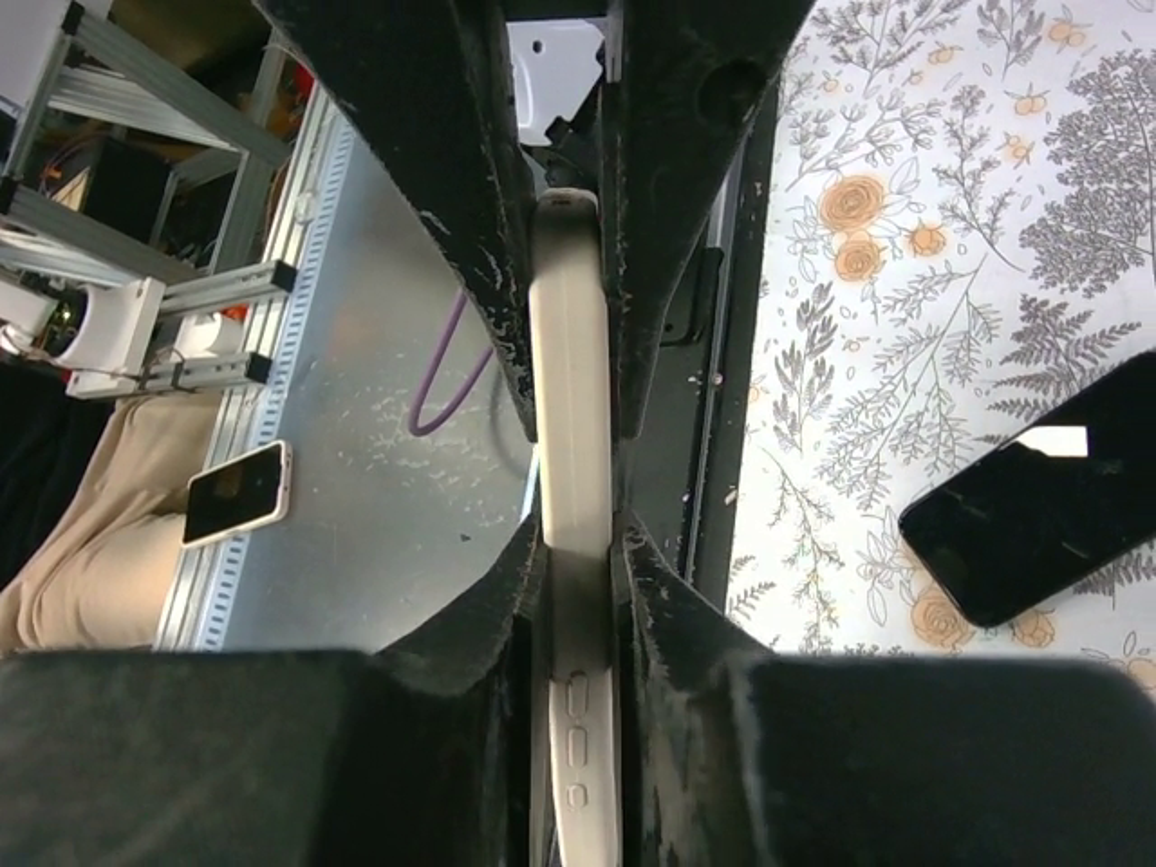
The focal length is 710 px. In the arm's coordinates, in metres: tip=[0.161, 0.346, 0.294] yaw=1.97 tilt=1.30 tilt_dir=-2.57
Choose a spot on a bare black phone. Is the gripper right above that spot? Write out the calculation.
Bare black phone: at (1050, 506)
Spot straight below the gripper: (856, 644)
Error right in the image ≈ 0.100 m
Error up in the image ≈ 0.058 m
Image right, in the arm's axes = (cos(yaw), sin(yaw)) = (cos(1.97), sin(1.97)) = (-0.389, 0.921)
Image up, in the arm's axes = (-sin(yaw), cos(yaw)) = (-0.921, -0.389)
Move = error right × image right + error up × image up = 0.100 × (-0.389, 0.921) + 0.058 × (-0.921, -0.389) = (-0.092, 0.070) m
Goal = tip + move = (0.161, 0.346) + (-0.092, 0.070) = (0.069, 0.416) m
Distance to move = √((-0.092)² + 0.070²) = 0.116 m
Lined up (within 0.02 m)? 0.116 ≥ 0.02, so no
